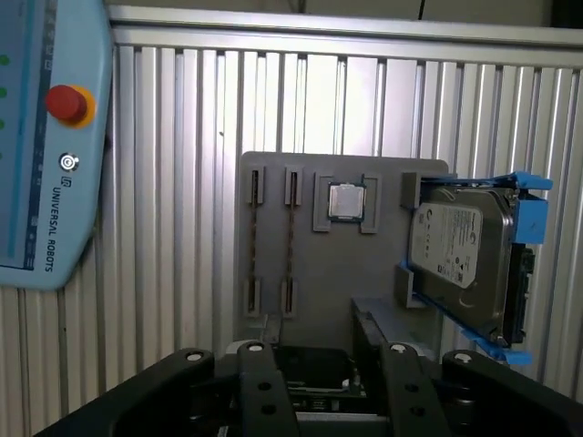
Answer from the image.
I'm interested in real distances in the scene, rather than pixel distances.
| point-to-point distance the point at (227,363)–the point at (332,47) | 0.321 m. |
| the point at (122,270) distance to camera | 0.366 m. |
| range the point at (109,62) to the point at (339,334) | 0.338 m. |
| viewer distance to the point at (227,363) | 0.112 m. |
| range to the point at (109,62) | 0.317 m. |
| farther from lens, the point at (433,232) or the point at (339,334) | The point at (339,334). |
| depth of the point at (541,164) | 0.366 m. |
